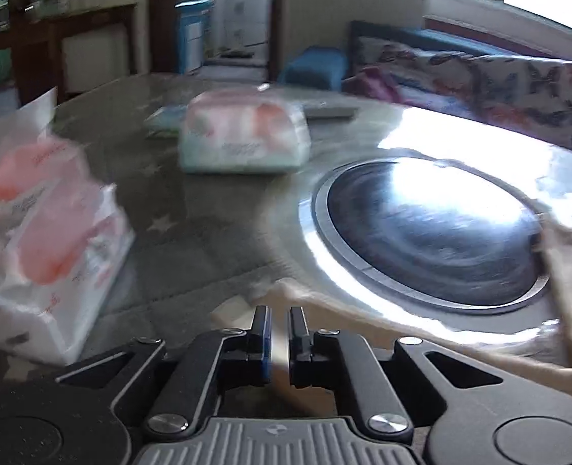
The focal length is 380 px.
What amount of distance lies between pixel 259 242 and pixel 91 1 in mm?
2445

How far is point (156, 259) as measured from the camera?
10.00 inches

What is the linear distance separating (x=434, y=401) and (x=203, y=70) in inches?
139.88

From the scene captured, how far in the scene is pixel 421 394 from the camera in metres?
0.08

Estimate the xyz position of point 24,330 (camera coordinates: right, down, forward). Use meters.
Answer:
(-0.133, 0.051, 0.153)

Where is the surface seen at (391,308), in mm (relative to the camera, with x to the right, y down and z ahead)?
(69, 50, 238)

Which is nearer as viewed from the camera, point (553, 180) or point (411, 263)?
point (411, 263)

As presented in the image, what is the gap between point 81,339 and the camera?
0.18 m

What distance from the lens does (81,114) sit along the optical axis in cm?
47.2

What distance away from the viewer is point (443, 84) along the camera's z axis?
1.58 meters

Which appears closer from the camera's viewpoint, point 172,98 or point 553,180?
point 553,180

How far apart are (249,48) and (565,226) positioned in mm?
3896

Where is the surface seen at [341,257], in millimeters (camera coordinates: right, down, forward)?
(41, 18, 275)

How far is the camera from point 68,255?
18.8cm

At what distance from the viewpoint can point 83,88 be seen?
210.0 cm

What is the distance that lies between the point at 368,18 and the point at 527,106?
36.61 inches

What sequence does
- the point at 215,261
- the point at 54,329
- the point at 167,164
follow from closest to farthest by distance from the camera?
the point at 54,329
the point at 215,261
the point at 167,164

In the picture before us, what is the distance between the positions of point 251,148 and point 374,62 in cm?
153.8

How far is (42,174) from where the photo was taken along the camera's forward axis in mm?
242

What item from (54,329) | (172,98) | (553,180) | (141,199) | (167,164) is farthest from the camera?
(172,98)

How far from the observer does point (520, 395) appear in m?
0.06

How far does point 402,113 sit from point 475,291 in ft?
1.25

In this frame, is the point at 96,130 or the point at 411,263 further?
the point at 96,130
